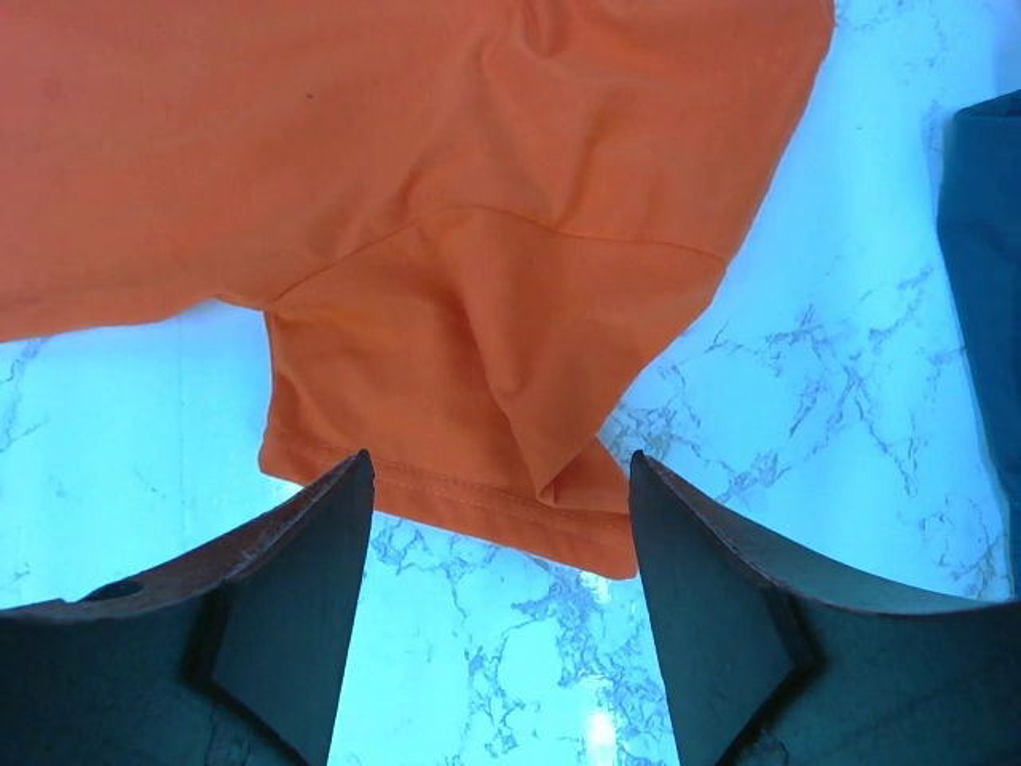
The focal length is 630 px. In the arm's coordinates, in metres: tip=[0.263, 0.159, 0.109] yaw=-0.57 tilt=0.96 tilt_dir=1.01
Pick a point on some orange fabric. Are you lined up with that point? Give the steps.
Orange fabric: at (476, 203)
Where the gripper would land if it went straight down: (505, 461)
Gap right in the picture ≈ -0.010 m
Gap up in the picture ≈ 0.097 m
Picture right, in the arm's axes = (cos(yaw), sin(yaw)) = (cos(-0.57), sin(-0.57)) = (0.842, -0.540)
Picture up, in the arm's axes = (-sin(yaw), cos(yaw)) = (0.540, 0.842)
Move = gap right × picture right + gap up × picture up = -0.010 × (0.842, -0.540) + 0.097 × (0.540, 0.842) = (0.044, 0.087) m
Target = tip + move = (0.263, 0.159) + (0.044, 0.087) = (0.307, 0.246) m
Distance to move = √(0.044² + 0.087²) = 0.097 m
Lined up (within 0.02 m)? 0.097 ≥ 0.02, so no
